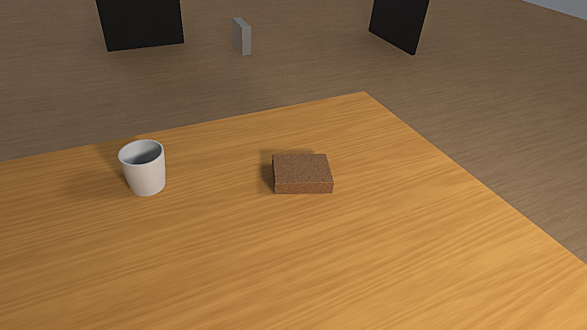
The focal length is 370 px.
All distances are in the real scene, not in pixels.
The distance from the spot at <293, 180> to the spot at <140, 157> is 26 centimeters.
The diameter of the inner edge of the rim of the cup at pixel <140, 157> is 6 centimeters.
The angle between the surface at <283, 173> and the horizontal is 0 deg.
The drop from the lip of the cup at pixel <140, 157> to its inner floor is 7 centimeters.
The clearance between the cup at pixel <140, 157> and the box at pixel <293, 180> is 18 centimeters.
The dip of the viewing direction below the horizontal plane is 39 deg.
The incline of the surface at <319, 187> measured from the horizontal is 90 deg.
